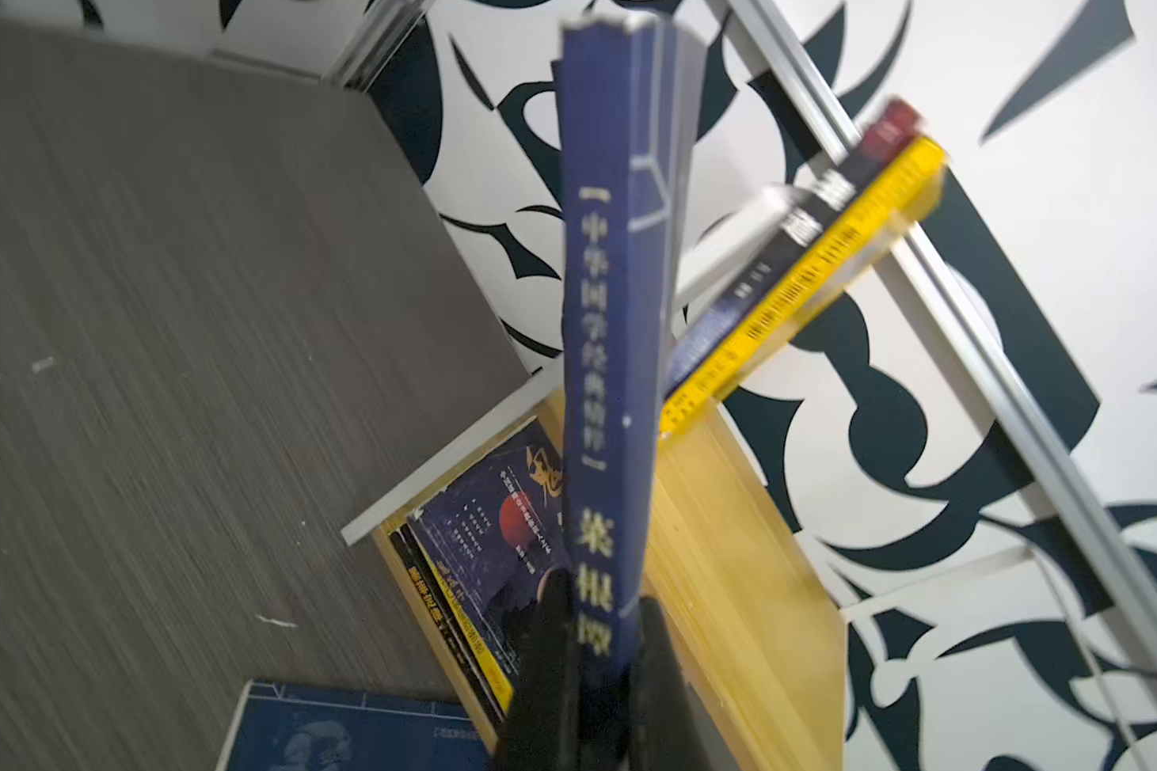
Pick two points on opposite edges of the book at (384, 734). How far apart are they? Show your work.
Physical size ≈ 14.6 cm
Edges: (227, 734), (477, 734)
Apparent size = 477 - 227 = 250 px
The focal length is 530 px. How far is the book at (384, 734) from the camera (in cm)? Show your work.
Depth = focal length · physical size / apparent size = 530 · 14.6 / 250 = 31.0 cm
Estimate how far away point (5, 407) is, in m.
0.274
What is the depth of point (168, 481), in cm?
31.1
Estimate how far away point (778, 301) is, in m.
0.225
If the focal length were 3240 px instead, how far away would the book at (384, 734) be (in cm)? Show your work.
Depth = focal length · physical size / apparent size = 3240 · 14.6 / 250 = 189.2 cm
